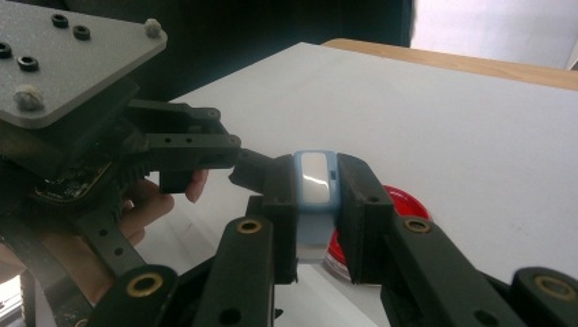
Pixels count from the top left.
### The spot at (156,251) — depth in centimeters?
24.1 cm from the camera.

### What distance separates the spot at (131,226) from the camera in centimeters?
16.9 cm.

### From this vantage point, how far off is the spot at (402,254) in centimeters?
Somewhere near 6.4 cm.

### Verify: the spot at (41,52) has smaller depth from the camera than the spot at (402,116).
Yep

